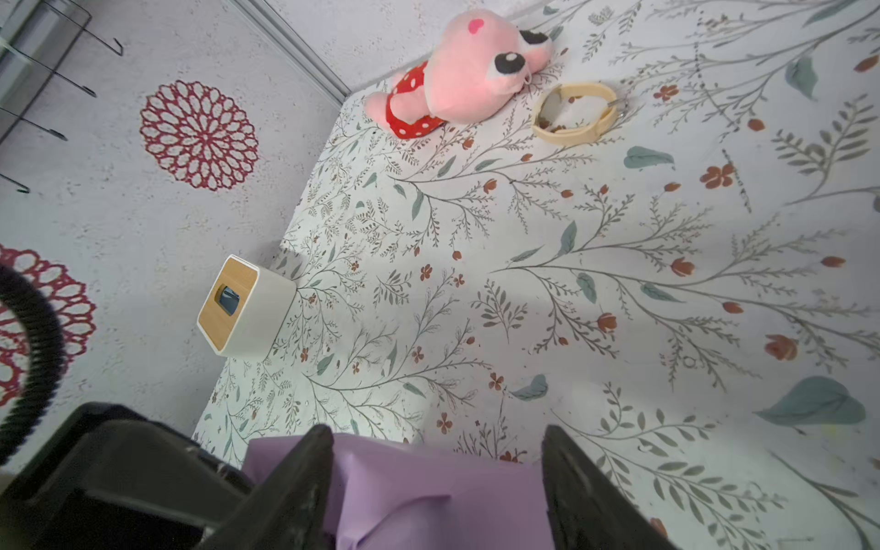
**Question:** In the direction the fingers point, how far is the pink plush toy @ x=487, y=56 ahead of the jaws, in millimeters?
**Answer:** 270

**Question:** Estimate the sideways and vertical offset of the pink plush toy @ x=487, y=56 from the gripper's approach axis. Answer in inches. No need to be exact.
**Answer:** 2 right, 5 up

